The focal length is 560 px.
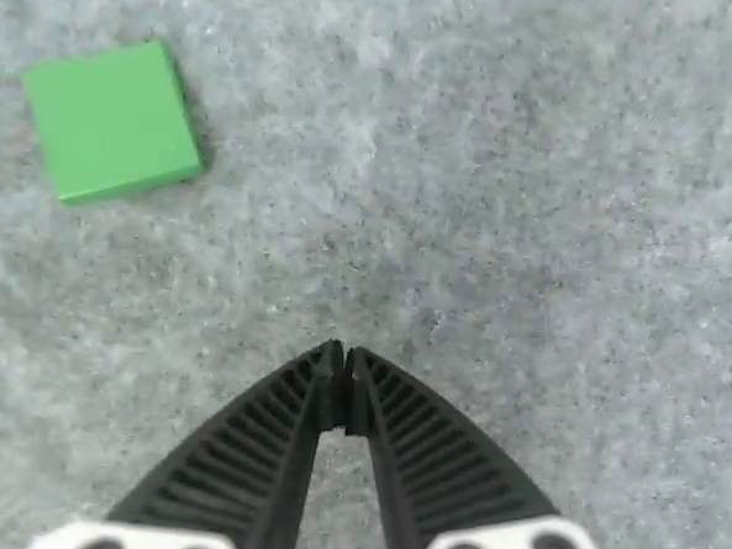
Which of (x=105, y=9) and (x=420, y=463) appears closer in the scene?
(x=420, y=463)

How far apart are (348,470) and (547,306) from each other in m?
0.07

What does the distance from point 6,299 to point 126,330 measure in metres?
0.03

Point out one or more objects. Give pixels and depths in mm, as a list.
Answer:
- green square (112, 120): 141 mm

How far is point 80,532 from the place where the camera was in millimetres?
74

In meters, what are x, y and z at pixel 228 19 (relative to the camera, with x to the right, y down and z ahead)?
(-0.038, -0.070, 0.154)

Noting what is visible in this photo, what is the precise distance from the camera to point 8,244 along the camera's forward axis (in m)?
0.14

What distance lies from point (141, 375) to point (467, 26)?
0.428ft

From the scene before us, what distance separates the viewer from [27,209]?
5.72 inches

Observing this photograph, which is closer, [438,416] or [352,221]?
[438,416]

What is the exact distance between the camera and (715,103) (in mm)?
167

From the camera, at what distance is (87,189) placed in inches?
5.47

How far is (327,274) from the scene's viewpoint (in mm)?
151

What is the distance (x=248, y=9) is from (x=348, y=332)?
0.306 feet

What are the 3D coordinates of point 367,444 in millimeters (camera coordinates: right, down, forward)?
(0, 44, 146)

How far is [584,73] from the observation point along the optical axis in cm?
16.3

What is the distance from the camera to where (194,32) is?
153 millimetres
